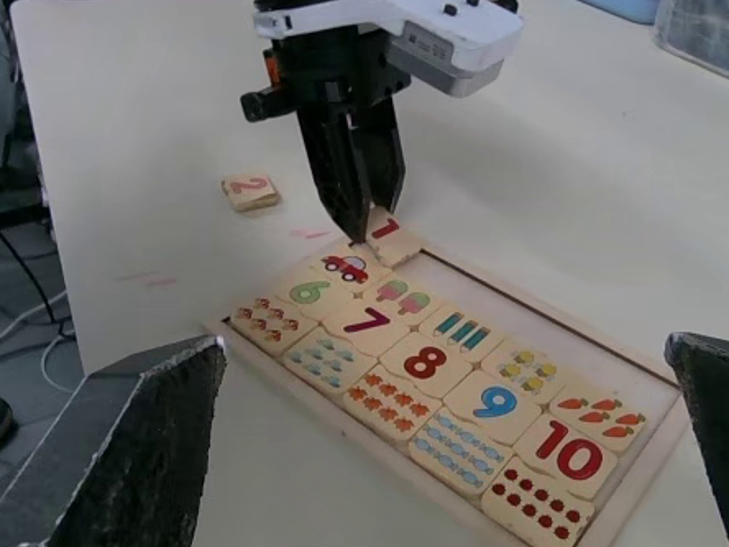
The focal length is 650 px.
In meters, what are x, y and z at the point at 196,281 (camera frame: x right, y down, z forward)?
(-0.087, 0.004, 0.331)

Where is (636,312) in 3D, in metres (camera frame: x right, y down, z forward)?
(0.138, 0.020, 0.318)

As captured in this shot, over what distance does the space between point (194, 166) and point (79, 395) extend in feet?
1.219

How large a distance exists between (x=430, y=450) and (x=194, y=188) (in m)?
0.241

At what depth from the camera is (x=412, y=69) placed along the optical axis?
0.268 m

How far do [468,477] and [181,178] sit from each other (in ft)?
0.900

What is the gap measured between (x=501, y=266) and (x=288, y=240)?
0.120 m

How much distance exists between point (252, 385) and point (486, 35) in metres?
0.171

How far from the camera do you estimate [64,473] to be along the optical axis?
60mm

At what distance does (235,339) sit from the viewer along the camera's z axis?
29.5 cm

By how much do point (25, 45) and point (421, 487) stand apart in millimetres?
569

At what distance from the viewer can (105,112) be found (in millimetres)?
489

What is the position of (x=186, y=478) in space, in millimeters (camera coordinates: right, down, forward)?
(-24, 27, 82)

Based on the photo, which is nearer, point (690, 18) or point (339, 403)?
point (339, 403)

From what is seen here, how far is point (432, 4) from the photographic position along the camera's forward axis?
0.842 feet

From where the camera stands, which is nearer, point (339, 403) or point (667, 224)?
point (339, 403)

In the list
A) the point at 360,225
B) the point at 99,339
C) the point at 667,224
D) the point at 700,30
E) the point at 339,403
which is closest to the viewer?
the point at 339,403

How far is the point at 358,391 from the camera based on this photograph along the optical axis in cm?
26.9

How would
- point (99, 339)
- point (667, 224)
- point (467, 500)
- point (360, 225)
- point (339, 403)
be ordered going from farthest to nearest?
point (667, 224) → point (360, 225) → point (99, 339) → point (339, 403) → point (467, 500)

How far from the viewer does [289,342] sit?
293 mm

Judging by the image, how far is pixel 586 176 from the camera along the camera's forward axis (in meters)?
0.429

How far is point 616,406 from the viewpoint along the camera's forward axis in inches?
10.42

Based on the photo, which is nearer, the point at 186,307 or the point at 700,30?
the point at 186,307
